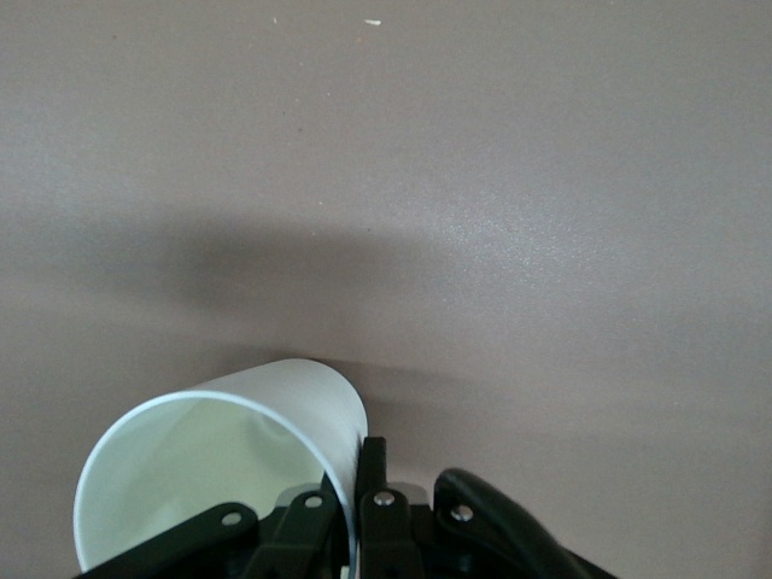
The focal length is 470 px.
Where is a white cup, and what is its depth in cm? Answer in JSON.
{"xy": [250, 434], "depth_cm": 20.0}
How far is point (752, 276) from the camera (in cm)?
19.6
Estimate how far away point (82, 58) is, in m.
0.19
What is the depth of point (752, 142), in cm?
19.2
